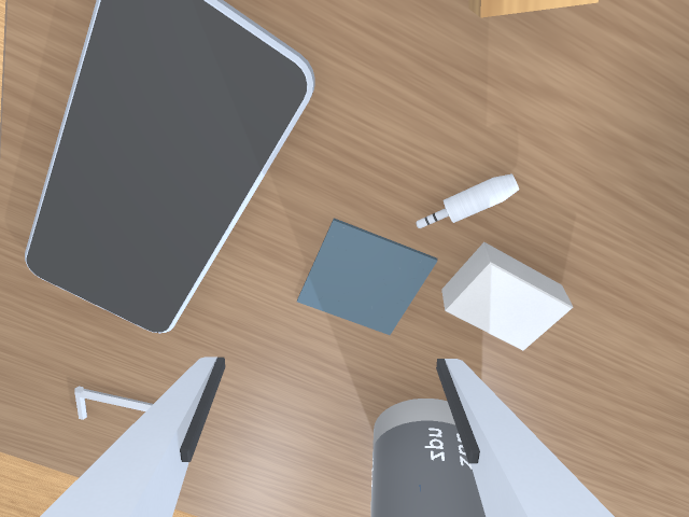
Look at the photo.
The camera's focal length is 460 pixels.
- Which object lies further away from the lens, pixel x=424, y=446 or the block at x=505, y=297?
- Pixel x=424, y=446.
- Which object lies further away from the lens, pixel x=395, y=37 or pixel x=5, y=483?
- Pixel x=5, y=483.
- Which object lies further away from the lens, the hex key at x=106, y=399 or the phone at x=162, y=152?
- The hex key.
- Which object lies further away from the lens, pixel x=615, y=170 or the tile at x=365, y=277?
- The tile at x=365, y=277.
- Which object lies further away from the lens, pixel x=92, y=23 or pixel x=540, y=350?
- Pixel x=540, y=350.
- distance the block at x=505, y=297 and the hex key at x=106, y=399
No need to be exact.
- ~24 cm.
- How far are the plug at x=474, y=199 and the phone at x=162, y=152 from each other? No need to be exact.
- ~12 cm.
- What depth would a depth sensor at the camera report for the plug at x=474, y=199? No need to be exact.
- ~18 cm.
